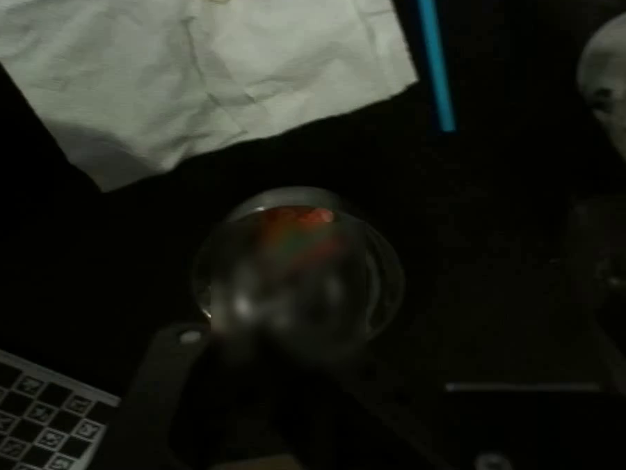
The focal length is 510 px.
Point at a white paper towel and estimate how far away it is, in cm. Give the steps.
Pixel: (163, 75)
Edges: (13, 79), (414, 79)
Size in pixels = 414 - 13 = 401 px
Actual size: about 21.8 cm
Distance from the camera = focal length * actual size / size in pixels = 510 * 21.8 / 401 = 27.7 cm
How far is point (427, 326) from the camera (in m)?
0.410
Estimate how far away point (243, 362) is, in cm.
11.2
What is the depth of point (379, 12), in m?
0.266
